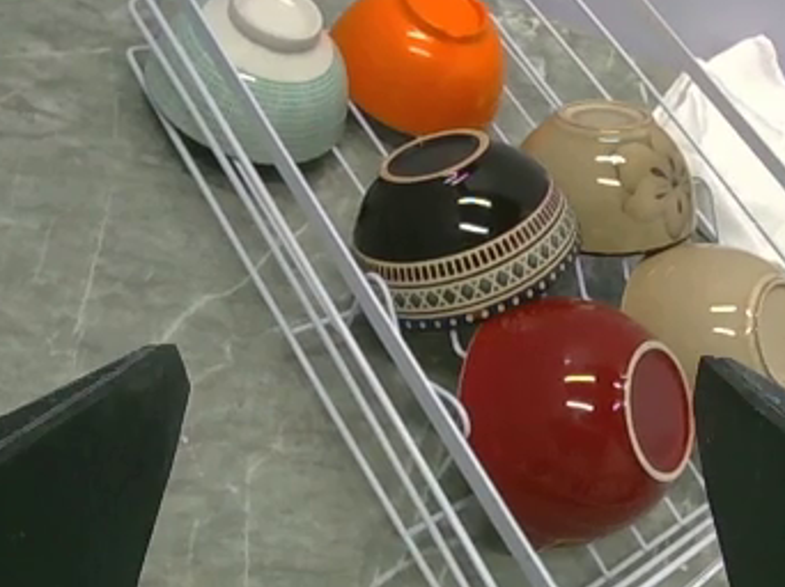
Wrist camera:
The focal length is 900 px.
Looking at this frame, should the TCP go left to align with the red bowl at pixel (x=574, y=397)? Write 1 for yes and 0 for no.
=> 0
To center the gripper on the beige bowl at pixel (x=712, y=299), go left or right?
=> Right, judging by the image.
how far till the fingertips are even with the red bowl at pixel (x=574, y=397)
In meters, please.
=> Approx. 0.107 meters.
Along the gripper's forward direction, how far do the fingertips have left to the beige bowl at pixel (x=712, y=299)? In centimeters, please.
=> About 18.8 centimeters along the axis.
